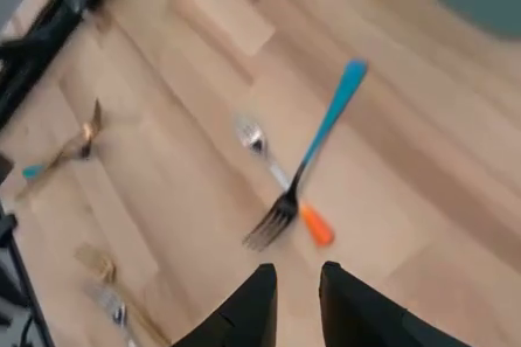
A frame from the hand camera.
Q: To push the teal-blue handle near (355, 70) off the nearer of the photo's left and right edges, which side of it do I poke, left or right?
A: left
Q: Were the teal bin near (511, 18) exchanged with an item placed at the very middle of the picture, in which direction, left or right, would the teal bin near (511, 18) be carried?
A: left
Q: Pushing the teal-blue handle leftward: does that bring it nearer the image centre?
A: yes
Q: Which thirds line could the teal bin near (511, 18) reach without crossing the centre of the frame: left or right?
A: right
